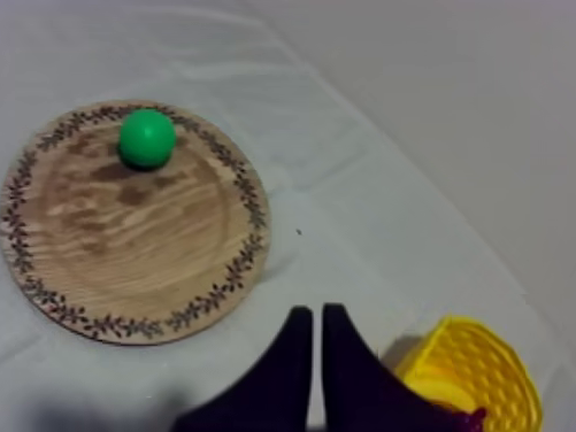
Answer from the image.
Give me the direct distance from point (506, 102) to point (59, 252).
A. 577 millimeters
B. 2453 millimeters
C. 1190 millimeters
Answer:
A. 577 millimeters
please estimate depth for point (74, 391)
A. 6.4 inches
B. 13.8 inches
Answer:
B. 13.8 inches
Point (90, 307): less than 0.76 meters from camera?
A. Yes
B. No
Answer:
A. Yes
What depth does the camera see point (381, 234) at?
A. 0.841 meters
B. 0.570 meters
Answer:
B. 0.570 meters
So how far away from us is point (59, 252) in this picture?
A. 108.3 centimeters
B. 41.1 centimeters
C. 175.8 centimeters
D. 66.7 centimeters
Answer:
B. 41.1 centimeters
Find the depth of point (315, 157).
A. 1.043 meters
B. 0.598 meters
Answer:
B. 0.598 meters
